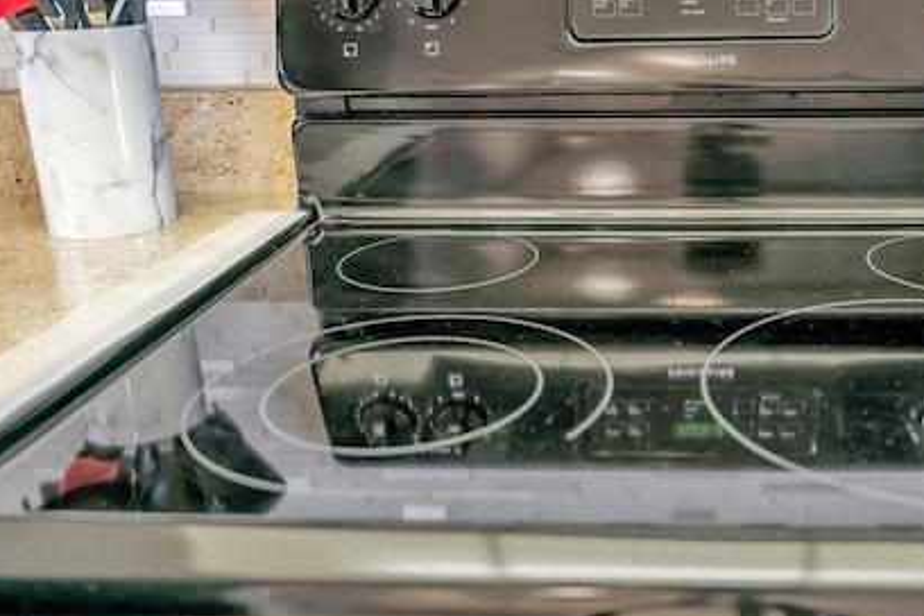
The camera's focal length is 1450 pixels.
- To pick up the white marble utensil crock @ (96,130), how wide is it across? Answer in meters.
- 0.110 meters
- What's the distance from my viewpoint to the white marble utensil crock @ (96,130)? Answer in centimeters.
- 118.8 centimeters
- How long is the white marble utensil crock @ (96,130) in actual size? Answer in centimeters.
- 17.2 centimeters
